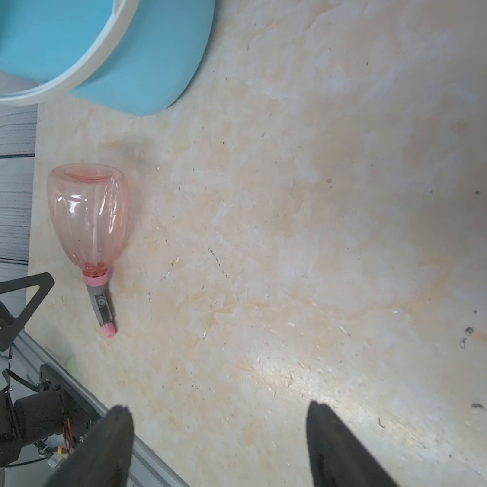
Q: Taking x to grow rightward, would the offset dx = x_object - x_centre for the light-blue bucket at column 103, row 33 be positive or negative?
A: negative
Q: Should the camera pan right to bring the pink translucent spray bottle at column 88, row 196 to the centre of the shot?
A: no
